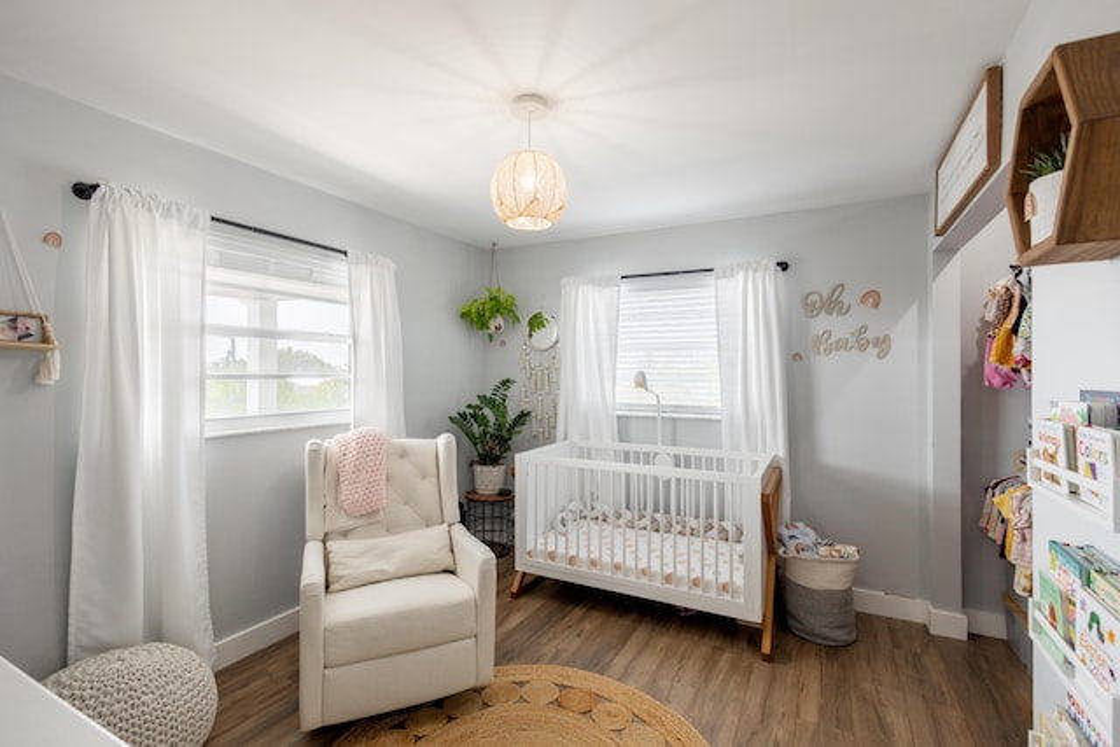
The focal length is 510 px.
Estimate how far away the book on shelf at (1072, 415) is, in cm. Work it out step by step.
Endpoints: (1050, 414), (1089, 414)
Physical size ≈ 7.2 cm
Size in pixels = 1089 − 1050 = 39 px
Depth = focal length × physical size ÷ size in pixels = 510 × 7.2 ÷ 39 = 94.2 cm
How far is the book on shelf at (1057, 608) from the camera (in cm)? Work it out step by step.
Endpoints: (1041, 571), (1073, 646)
Physical size ≈ 15.6 cm
Size in pixels = √((1073 − 1041)² + (646 − 571)²) = 82 px
Depth = focal length × physical size ÷ size in pixels = 510 × 15.6 ÷ 82 = 97.0 cm
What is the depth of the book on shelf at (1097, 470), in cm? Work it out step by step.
Endpoints: (1099, 427), (1099, 509)
Physical size ≈ 13.4 cm
Size in pixels = 509 − 427 = 82 px
Depth = focal length × physical size ÷ size in pixels = 510 × 13.4 ÷ 82 = 83.3 cm
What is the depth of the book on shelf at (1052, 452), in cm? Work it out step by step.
Endpoints: (1049, 419), (1055, 490)
Physical size ≈ 13.7 cm
Size in pixels = √((1055 − 1049)² + (490 − 419)²) = 71 px
Depth = focal length × physical size ÷ size in pixels = 510 × 13.7 ÷ 71 = 98.4 cm
